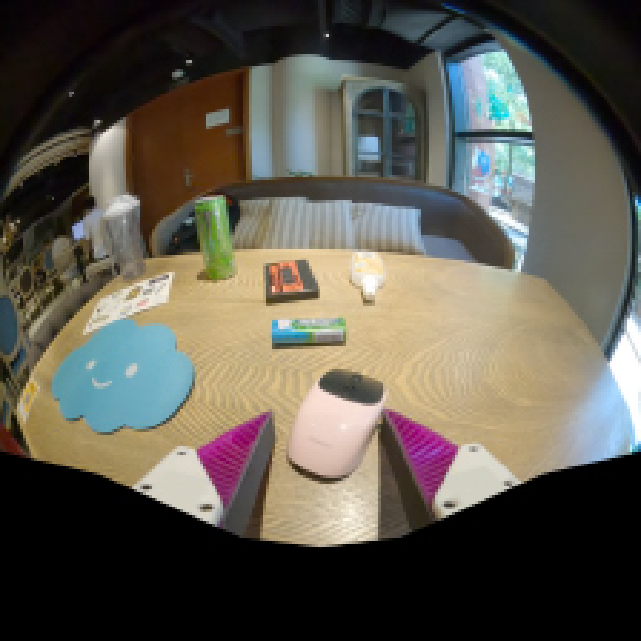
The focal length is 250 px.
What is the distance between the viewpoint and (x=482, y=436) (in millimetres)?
172

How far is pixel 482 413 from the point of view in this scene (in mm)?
193

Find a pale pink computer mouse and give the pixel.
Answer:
[336, 424]

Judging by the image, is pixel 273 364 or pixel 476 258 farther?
pixel 476 258

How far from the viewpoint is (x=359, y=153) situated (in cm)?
200.5

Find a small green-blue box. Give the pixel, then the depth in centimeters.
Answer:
[307,333], 27.4 centimeters

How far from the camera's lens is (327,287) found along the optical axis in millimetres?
395

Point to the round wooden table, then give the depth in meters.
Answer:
(473, 350), 0.265 meters

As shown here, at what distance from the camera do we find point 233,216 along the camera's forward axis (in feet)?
4.360

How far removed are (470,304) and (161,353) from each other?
1.491 ft

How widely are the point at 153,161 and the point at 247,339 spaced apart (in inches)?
144.81

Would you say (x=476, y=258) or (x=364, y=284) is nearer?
(x=364, y=284)

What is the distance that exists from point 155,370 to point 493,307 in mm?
497

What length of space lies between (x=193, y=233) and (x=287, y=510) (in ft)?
4.523

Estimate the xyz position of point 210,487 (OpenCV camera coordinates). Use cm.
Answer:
(-4.2, 6.3, 7.1)

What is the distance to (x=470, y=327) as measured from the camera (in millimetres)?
302

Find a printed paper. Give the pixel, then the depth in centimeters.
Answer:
(127, 299), 40.4 centimeters

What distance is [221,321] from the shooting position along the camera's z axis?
32.6 centimetres

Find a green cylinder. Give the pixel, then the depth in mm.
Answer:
(216, 236), 384 mm

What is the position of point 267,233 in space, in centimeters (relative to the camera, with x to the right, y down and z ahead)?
(-25.6, -41.5, 113.4)

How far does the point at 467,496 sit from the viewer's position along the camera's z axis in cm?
5.8

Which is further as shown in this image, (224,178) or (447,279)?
(224,178)

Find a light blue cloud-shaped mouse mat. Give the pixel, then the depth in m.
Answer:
(121, 370), 0.242 m
